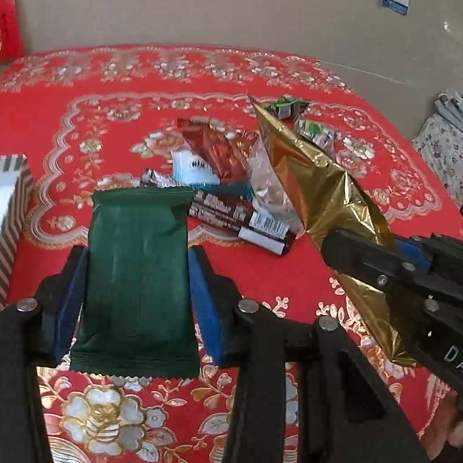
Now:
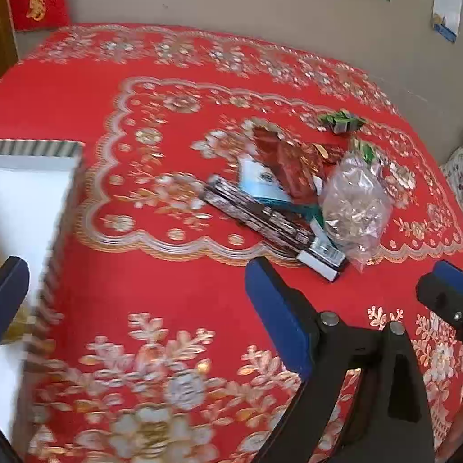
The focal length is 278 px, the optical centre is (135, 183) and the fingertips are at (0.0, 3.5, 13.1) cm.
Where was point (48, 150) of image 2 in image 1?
out of view
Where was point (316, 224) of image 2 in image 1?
[255, 200]
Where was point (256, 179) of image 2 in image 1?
[188, 168]
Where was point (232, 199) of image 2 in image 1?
[166, 189]
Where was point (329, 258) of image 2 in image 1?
[271, 231]
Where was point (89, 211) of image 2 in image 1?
[37, 216]
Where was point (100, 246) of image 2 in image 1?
[46, 245]
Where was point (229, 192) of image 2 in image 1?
[162, 183]
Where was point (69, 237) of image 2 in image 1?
[18, 239]
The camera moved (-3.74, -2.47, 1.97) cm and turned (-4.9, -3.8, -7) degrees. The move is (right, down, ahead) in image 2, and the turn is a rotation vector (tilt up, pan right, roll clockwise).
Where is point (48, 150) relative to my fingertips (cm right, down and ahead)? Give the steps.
Same point in image 1: out of view, so can't triangulate
Depth ~ 23.6 cm
Right of the camera ~ -7.7 cm
Down from the camera ~ -3.0 cm
Offset = (right, down, depth) - fingertips = (-7.7, -3.0, 23.6) - (0.0, 3.5, 13.1) = (-7.7, -6.5, 10.5) cm
Between the fingers? no
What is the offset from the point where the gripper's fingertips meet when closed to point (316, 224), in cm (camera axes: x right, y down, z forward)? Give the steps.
Same point in image 1: (255, 200)
Lens distortion: too large to triangulate
Depth ~ 20.3 cm
Right of the camera ~ 15.8 cm
Down from the camera ~ 3.5 cm
Offset = (right, down, depth) - fingertips = (15.8, 3.5, 20.3) - (0.0, 3.5, 13.1) = (15.8, 0.0, 7.2) cm
Between the fingers? no
